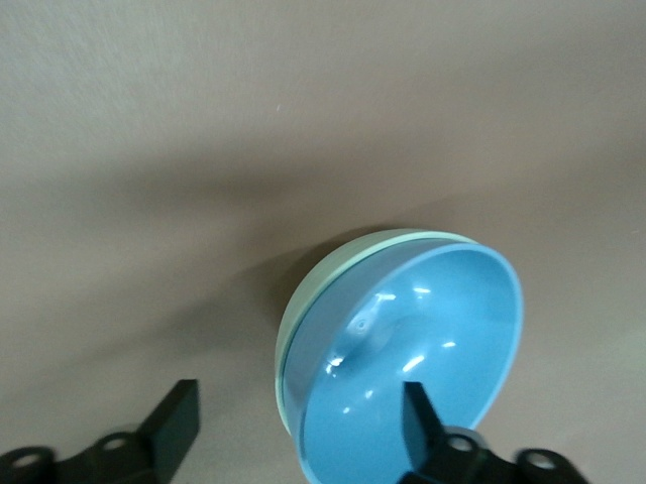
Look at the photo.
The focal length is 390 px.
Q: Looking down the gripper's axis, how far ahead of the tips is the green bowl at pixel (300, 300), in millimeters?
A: About 35 mm
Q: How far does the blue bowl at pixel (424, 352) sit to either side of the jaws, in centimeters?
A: Right 6.9 cm
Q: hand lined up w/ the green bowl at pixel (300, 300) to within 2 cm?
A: Nope
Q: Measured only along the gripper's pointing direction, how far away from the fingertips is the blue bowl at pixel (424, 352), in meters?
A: About 0.071 m
